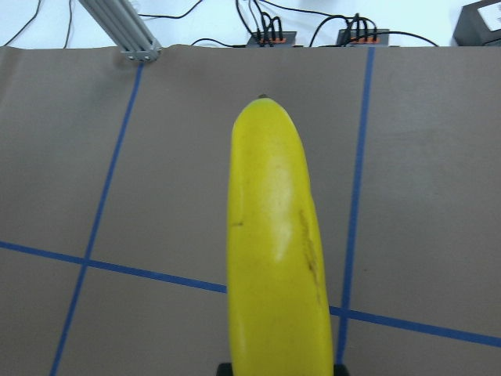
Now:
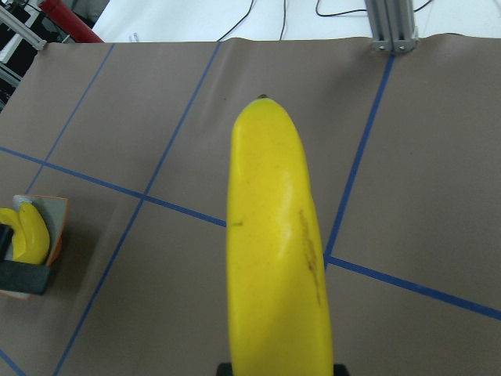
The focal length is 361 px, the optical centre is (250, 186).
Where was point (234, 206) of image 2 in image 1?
moved
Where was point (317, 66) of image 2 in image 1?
[80, 77]
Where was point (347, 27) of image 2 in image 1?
hidden
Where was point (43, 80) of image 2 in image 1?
out of view
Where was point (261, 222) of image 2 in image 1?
moved
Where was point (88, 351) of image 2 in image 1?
out of view
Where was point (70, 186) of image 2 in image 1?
out of view
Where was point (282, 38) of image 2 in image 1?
[67, 43]
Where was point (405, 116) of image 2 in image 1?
[152, 122]
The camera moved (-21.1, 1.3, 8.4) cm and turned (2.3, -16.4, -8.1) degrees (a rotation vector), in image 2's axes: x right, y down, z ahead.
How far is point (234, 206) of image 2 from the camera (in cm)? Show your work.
Match in image 1: it moved, so can't triangulate
Depth by eye ~ 15.2 cm
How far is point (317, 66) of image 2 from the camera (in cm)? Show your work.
Match in image 1: (80, 77)
Lens distortion: small
Without the rotation = (80, 77) rotated by (-2.3, 16.4, 8.1) degrees = (209, 87)
Disparity in x = 209 - 317 = -108 px
Pixels from centre = 209 - 250 = -41 px
Depth = (focal length * move right - pixels from centre * move ahead) / disparity = (361 * (-21.1) - (-41) * 8.4) / (-108) = (-7617.1 - (-344.4)) / (-108) = -7272.7 / (-108) = 67.3 cm
